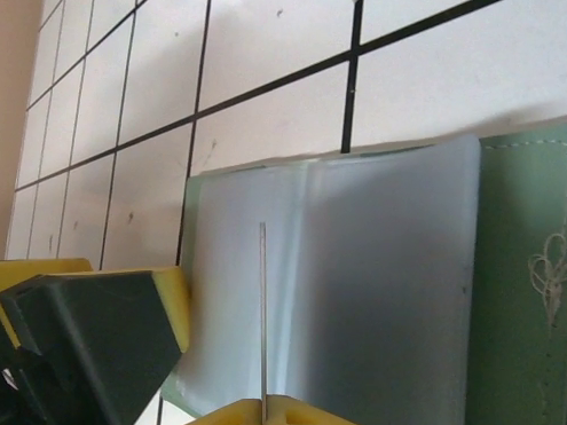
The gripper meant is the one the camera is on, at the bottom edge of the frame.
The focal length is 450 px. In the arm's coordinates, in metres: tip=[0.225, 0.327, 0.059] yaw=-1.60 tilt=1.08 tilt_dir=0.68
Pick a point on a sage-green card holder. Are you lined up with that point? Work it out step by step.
Sage-green card holder: at (535, 171)
Going straight down, the gripper lands at: (373, 414)
Offset right in the picture ≈ 0.043 m
Offset up in the picture ≈ 0.054 m
Picture right, in the arm's axes = (cos(yaw), sin(yaw)) = (cos(-1.60), sin(-1.60)) = (-0.029, -1.000)
Picture up, in the arm's axes = (-sin(yaw), cos(yaw)) = (1.000, -0.029)
Move = offset right × picture right + offset up × picture up = 0.043 × (-0.029, -1.000) + 0.054 × (1.000, -0.029) = (0.053, -0.045) m
Goal = tip + move = (0.225, 0.327) + (0.053, -0.045) = (0.278, 0.282) m
Distance to move = √(0.053² + (-0.045)²) = 0.070 m
Lined up (within 0.02 m)? 0.070 ≥ 0.02, so no
